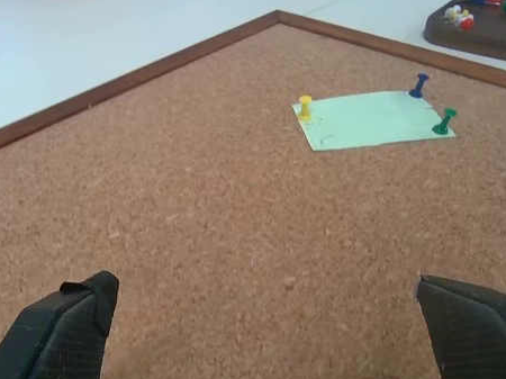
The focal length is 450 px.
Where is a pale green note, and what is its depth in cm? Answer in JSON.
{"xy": [371, 119], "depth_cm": 23.8}
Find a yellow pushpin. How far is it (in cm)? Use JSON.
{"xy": [304, 100], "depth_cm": 23.8}
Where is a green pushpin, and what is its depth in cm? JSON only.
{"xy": [441, 128], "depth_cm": 22.4}
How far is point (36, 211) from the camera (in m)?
0.20
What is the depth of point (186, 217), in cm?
19.2
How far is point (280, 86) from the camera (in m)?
0.27
